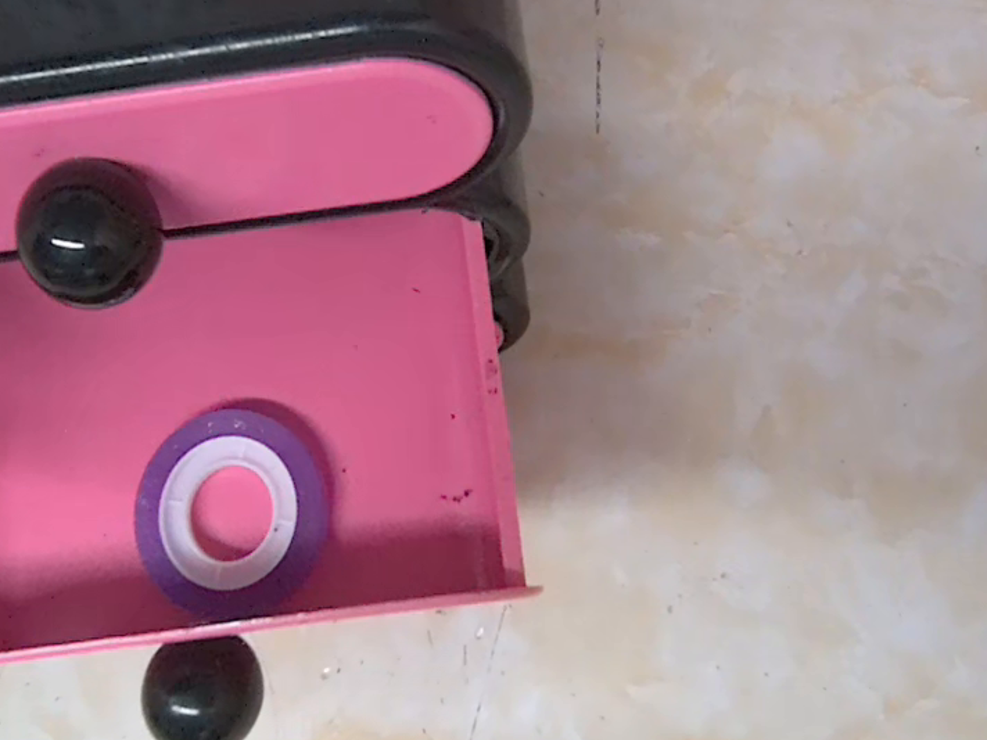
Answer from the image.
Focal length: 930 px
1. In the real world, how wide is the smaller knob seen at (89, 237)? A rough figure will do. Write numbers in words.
Three centimetres
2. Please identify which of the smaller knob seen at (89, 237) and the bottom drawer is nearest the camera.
The smaller knob
